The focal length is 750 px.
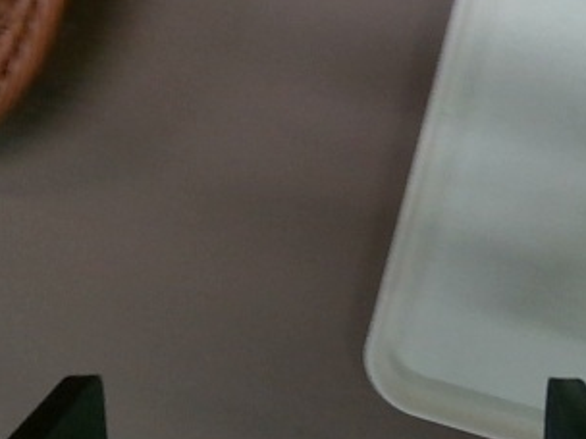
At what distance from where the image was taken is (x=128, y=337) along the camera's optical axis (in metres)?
0.445

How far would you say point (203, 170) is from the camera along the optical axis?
39.1 cm

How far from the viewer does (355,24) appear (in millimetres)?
341

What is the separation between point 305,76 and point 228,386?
0.185 m

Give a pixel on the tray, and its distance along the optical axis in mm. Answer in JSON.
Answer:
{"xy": [575, 156], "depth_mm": 334}

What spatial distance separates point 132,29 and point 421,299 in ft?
0.649

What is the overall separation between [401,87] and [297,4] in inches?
2.45

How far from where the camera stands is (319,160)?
372mm

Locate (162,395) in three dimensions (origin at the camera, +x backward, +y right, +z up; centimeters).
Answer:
(-45.3, -7.3, -10.0)

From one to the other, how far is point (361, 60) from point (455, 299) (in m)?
0.130

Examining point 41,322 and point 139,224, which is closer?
point 139,224

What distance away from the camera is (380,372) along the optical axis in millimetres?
400

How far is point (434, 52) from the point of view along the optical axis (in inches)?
13.19

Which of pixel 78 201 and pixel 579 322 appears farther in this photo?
pixel 78 201

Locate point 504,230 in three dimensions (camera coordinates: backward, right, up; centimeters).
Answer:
(-35.8, 10.3, -0.5)

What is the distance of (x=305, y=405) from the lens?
16.87 inches

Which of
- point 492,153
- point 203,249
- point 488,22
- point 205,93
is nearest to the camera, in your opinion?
point 488,22

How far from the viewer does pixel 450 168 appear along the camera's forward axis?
0.353 m
